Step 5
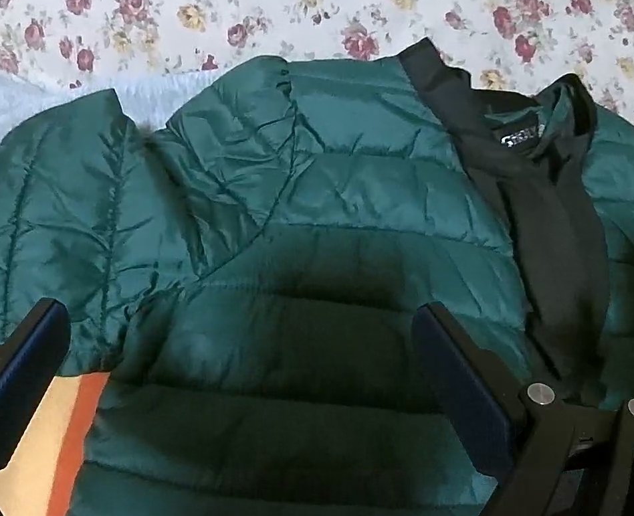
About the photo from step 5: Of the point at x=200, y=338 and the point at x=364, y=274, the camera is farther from the point at x=364, y=274.
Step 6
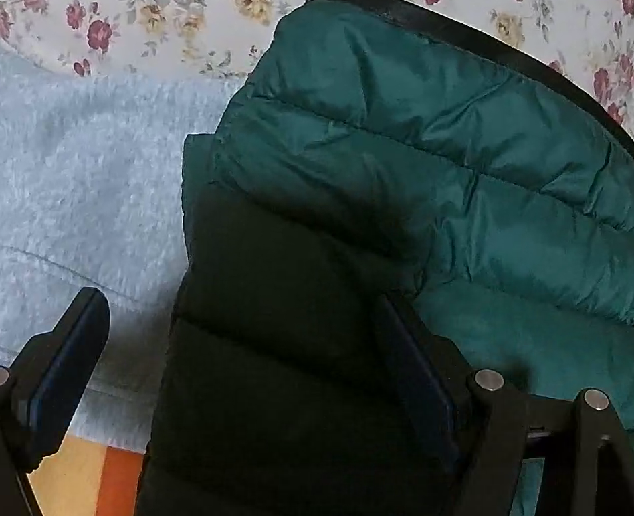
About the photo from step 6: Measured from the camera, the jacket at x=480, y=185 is one hundred thirty-four millimetres away.
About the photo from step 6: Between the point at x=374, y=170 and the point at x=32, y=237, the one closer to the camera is the point at x=374, y=170.
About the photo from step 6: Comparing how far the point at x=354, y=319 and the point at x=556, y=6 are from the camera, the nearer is the point at x=354, y=319.
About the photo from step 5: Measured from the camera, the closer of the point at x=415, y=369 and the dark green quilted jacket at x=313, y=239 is the point at x=415, y=369.
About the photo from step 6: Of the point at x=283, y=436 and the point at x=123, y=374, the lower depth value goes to the point at x=283, y=436.
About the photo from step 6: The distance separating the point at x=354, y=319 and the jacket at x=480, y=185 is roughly sixty-four millimetres.
